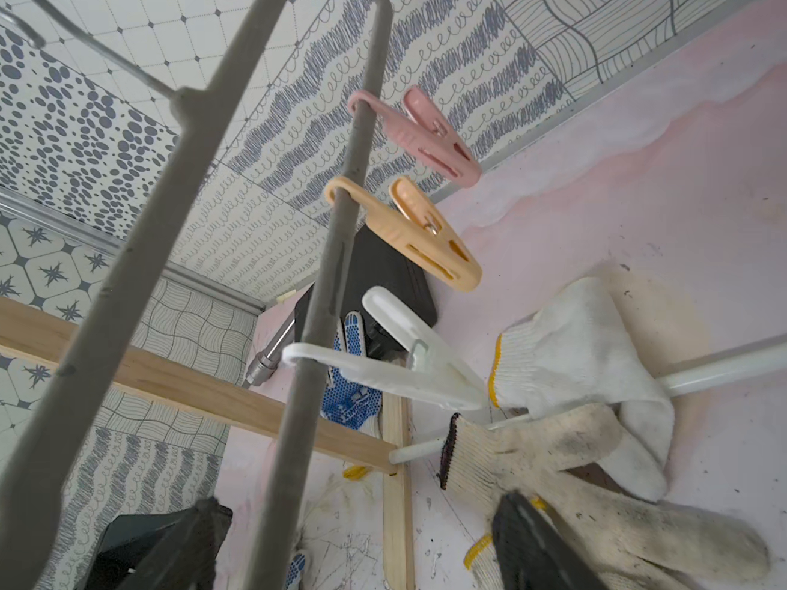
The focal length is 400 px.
Operator: how much to nudge the hand left or right for the thin white rod @ (x=760, y=361)
Robot: right 9.7 in
Operator: Along the approach vector, what's the offset from the TCP to the thin white rod @ (x=760, y=361)?
Robot: 5.5 in
